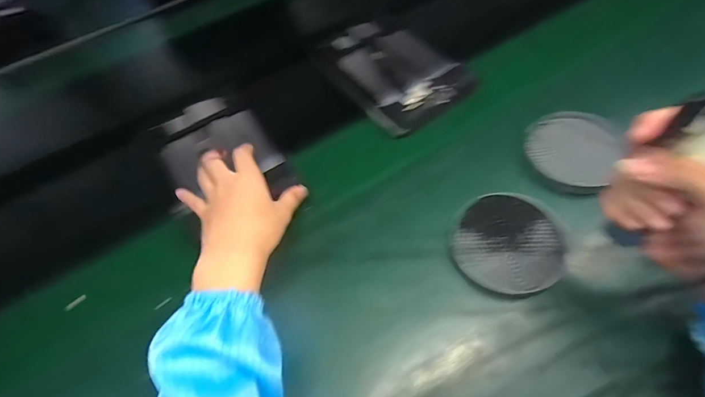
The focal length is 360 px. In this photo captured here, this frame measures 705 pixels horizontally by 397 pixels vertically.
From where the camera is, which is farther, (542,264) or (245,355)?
(542,264)

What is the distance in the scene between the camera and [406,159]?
0.479 metres

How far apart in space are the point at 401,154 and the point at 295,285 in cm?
22.1

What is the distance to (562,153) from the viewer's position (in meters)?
0.457

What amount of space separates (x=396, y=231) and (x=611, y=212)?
8.52 inches

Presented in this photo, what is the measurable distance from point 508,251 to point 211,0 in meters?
0.927

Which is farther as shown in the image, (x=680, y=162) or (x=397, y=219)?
(x=397, y=219)

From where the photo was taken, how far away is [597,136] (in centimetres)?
43.4

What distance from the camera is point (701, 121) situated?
0.718ft

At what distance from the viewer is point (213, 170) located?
15.08 inches

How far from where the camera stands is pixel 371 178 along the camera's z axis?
0.476m

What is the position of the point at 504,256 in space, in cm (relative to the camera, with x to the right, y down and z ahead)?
(16.1, 6.1, 37.8)

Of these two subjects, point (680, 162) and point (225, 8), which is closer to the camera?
point (680, 162)

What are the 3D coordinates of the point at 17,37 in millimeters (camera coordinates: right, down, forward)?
(-711, -341, 759)

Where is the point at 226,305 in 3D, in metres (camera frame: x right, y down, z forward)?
(-0.094, 0.080, 0.267)

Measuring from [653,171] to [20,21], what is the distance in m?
1.096

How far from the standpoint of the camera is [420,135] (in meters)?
0.493

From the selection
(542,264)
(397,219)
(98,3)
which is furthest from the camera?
(98,3)

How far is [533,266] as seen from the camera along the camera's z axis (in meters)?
0.357

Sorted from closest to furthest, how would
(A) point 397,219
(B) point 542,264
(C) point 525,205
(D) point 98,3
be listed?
1. (B) point 542,264
2. (C) point 525,205
3. (A) point 397,219
4. (D) point 98,3

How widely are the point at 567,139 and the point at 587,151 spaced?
0.090ft

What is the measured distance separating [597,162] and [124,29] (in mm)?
1026

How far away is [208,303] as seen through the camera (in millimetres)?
271
